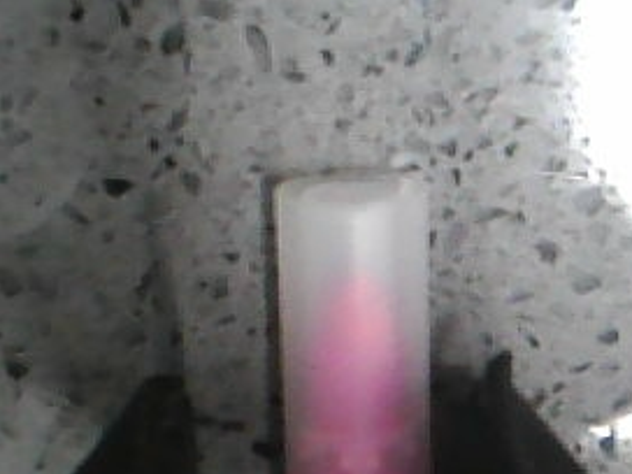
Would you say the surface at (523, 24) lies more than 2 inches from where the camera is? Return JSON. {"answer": true}
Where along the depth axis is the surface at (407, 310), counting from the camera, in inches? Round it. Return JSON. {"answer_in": 5}
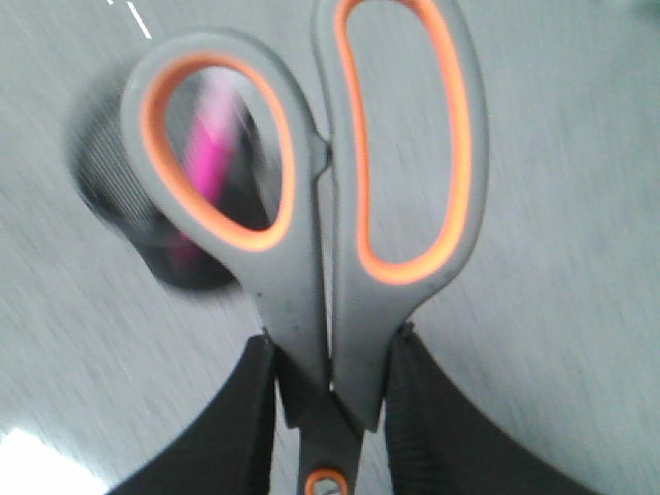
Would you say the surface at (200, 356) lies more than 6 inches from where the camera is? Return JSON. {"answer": true}
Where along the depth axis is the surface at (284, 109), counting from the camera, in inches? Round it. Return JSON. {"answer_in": 4}
